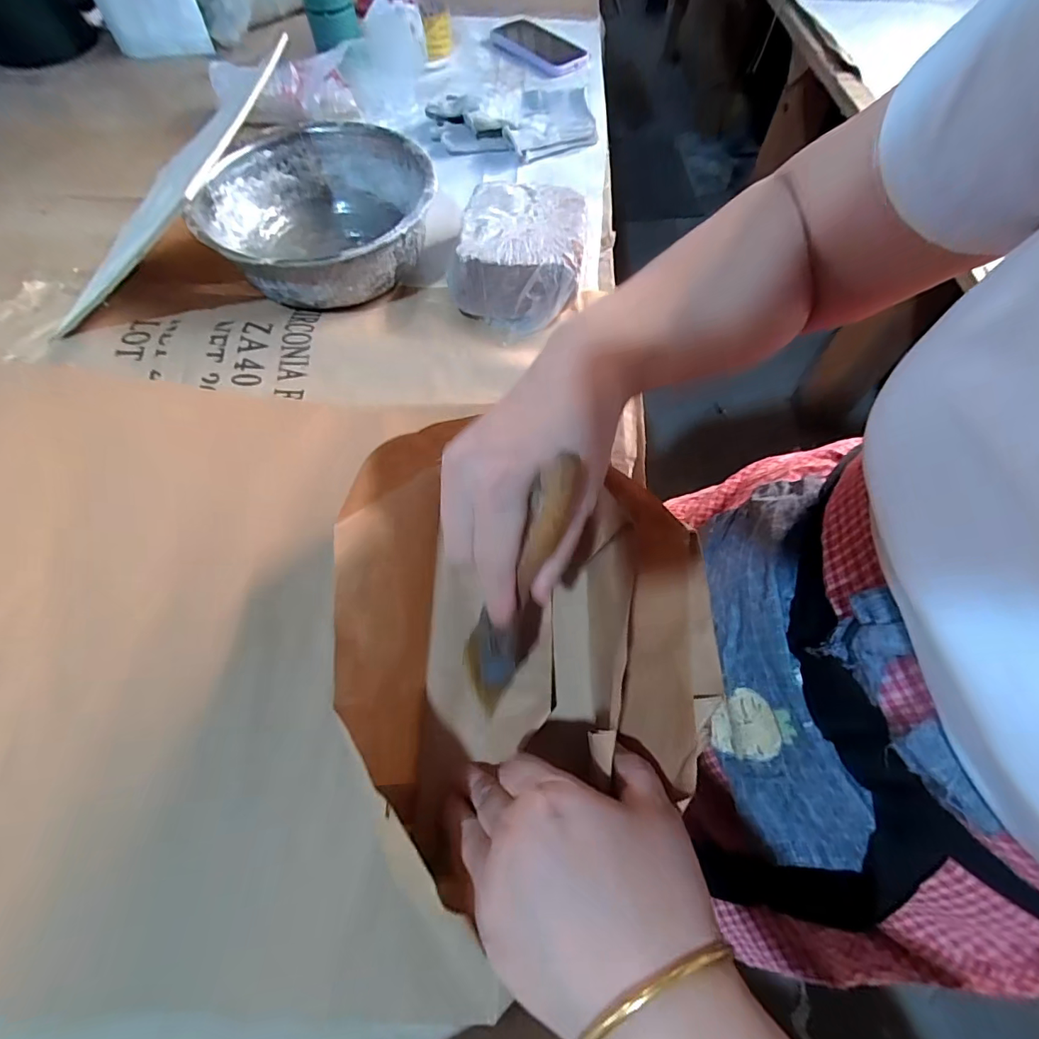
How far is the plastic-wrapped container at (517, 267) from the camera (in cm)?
45.1
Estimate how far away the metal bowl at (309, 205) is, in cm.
46.0
